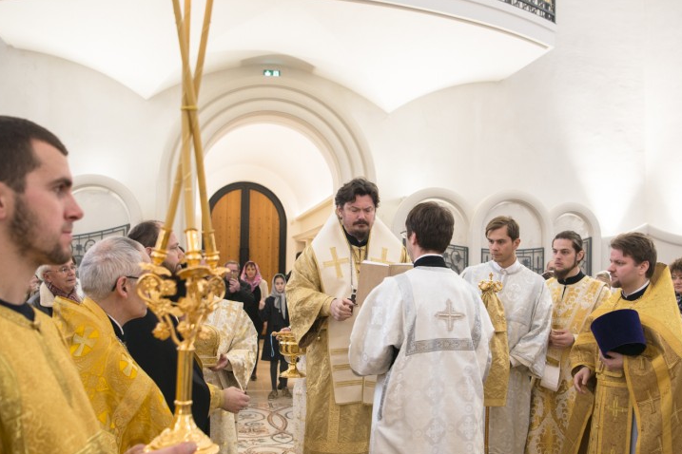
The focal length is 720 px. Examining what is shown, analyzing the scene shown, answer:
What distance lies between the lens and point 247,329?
4462mm

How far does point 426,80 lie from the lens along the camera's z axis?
32.5 feet

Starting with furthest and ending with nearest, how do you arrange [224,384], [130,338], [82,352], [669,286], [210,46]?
1. [210,46]
2. [224,384]
3. [669,286]
4. [130,338]
5. [82,352]

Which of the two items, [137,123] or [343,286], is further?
[137,123]

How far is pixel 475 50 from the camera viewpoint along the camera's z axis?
30.5 feet

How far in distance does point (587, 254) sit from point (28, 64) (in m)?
8.18

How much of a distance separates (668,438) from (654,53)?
31.8ft

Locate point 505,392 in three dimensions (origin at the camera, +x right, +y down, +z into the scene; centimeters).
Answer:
(93, 94, 396)

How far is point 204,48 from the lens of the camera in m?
1.60

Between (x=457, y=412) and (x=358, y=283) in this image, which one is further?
(x=358, y=283)

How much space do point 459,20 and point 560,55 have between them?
3.33 meters

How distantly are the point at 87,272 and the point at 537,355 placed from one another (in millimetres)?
2999

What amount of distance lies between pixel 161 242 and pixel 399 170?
8.70m

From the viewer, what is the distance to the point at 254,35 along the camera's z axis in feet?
29.3

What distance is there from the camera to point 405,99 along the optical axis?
10167mm

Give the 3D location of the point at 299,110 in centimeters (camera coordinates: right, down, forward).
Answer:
(-57, -160, 1002)

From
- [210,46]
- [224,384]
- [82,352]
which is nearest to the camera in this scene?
[82,352]

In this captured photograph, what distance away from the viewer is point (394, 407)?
10.5 ft

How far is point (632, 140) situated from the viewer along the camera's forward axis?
1127 centimetres

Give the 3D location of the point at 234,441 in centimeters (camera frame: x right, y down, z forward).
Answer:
(-62, 126, 419)

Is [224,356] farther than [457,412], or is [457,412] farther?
[224,356]

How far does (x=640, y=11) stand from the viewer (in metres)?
11.4

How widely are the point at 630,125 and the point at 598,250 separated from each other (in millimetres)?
2101
